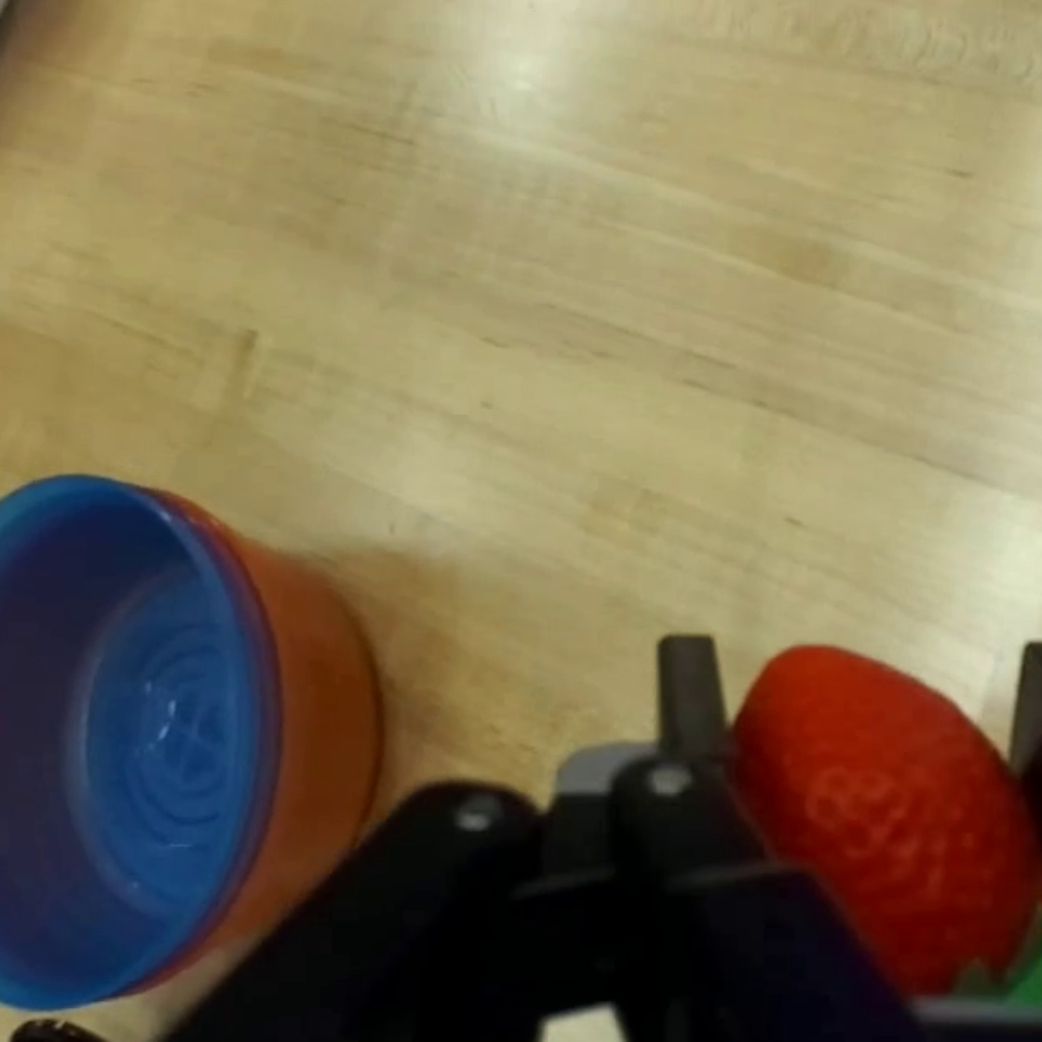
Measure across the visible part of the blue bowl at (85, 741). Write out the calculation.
True size ≈ 11.8 cm
Opposite edges: (80, 476), (80, 1004)
Apparent size = 1004 − 476 = 528 px
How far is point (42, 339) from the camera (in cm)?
39.3
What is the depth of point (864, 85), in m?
0.274
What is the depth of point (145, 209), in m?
0.377
